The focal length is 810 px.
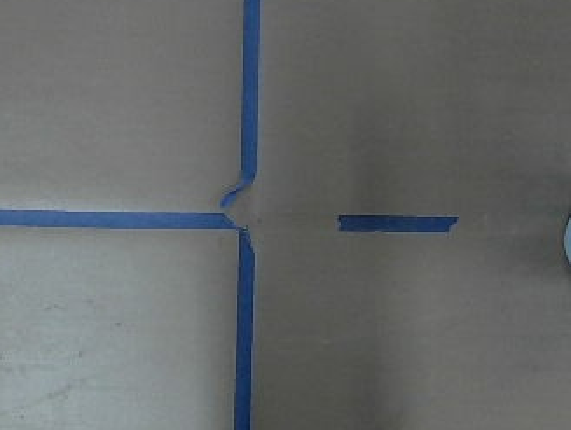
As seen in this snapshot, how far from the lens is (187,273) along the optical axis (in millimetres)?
492

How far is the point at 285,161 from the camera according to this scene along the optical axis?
1.623ft

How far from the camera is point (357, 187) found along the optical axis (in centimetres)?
50.1

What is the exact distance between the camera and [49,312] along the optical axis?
48.4 centimetres

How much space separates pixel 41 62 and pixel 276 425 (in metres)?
0.27

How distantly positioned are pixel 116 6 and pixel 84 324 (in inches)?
7.59

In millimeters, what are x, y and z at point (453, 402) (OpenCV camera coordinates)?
(105, 118, 516)

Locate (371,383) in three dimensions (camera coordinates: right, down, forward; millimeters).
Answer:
(53, 106, 509)

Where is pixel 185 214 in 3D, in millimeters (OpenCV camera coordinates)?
(-61, -1, 489)

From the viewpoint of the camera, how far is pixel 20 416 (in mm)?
485

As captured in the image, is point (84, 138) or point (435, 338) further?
point (435, 338)

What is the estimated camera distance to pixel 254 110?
1.610ft

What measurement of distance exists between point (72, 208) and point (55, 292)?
0.173 ft

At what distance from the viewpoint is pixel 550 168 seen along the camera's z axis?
0.51 meters

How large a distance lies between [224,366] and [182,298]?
0.05m

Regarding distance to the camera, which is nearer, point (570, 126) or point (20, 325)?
point (20, 325)

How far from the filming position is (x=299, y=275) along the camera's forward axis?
19.69 inches

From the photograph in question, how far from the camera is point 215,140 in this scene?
489 mm

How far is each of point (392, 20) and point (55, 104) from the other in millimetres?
209

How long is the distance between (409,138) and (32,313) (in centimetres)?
25.4
